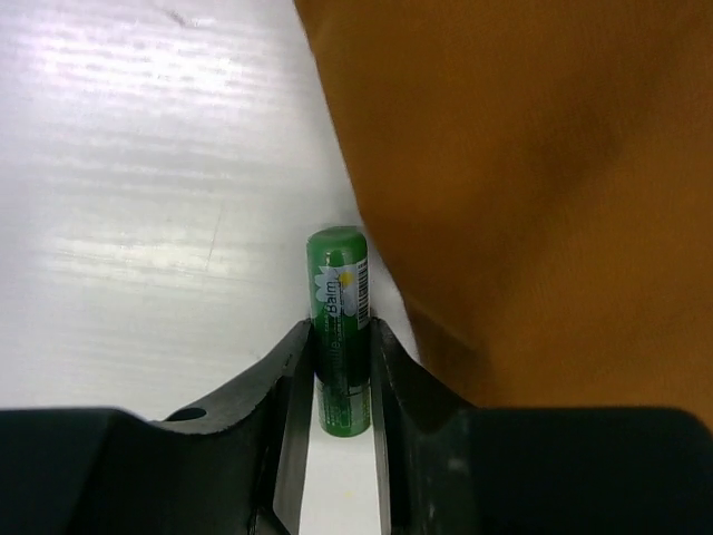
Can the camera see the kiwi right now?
No
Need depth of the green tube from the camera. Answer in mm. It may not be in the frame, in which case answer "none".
124 mm
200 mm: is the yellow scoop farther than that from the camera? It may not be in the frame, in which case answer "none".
none
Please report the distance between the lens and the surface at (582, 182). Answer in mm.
117 mm
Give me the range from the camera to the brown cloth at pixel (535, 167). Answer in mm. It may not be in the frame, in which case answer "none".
117 mm
